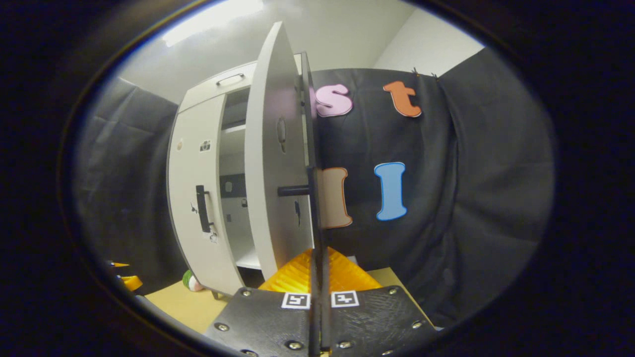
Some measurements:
depth of the spot at pixel (241,197)
In centimetres, please.
66.3cm
The spot at pixel (276,262) from the spot at pixel (334,159), distance? In centimetres, please.
64.4cm
What's the camera's distance to the spot at pixel (233,234)? In centimetres, please.
64.6cm
How far is it from the spot at pixel (233,234) over to the spot at pixel (270,295)? In centimetres, please.
72.7cm
i need the depth for the spot at pixel (270,295)
In centimetres, please.
6.3cm
camera to the spot at pixel (276,262) distance pls
In centimetres, please.
10.5cm
how far away is the spot at pixel (334,159) from the camera in this shot
In centimetres, please.
71.4cm
What's the distance to the spot at pixel (211,80) from the camera position? In centimetres, please.
33.0cm
